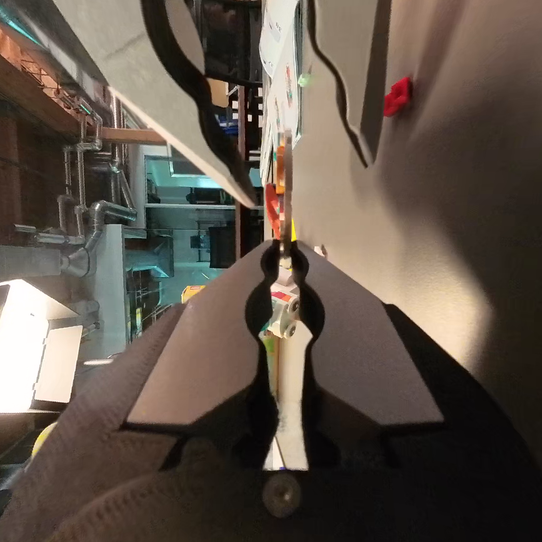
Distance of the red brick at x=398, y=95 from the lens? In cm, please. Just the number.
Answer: 12.8
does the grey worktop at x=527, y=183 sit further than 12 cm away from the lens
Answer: no
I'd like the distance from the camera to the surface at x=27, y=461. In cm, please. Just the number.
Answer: 317.5
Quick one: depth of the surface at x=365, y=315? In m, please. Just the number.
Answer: 0.090
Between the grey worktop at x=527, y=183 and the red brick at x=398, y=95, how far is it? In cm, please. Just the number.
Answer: 7.4
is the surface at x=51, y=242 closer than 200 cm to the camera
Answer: no
